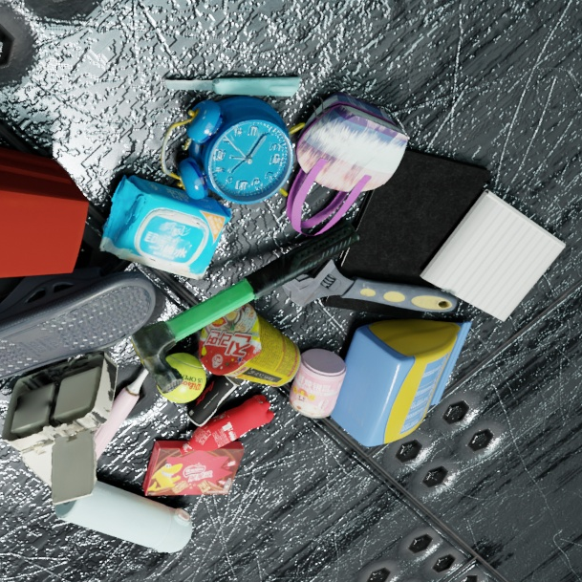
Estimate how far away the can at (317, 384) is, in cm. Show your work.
Endpoints: (328, 350), (307, 417)
True size ≈ 9.9 cm
Apparent size = √((328 - 307)² + (417 - 350)²) = 70 px
Focal length ≈ 880 px
Depth = focal length × true size / apparent size = 880 × 9.9 / 70 = 124.5 cm
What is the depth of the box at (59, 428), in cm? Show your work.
Endpoints: (87, 354), (56, 505)
True size ≈ 18.5 cm
Apparent size = √((87 - 56)² + (505 - 354)²) = 154 px
Depth = focal length × true size / apparent size = 880 × 18.5 / 154 = 105.7 cm
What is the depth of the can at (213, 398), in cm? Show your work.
Endpoints: (231, 378), (191, 423)
True size ≈ 8.2 cm
Apparent size = √((231 - 191)² + (423 - 378)²) = 60 px
Depth = focal length × true size / apparent size = 880 × 8.2 / 60 = 120.3 cm
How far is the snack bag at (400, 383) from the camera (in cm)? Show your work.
Endpoints: (331, 417), (470, 323)
True size ≈ 24.3 cm
Apparent size = √((470 - 331)² + (417 - 323)²) = 168 px
Depth = focal length × true size / apparent size = 880 × 24.3 / 168 = 127.3 cm
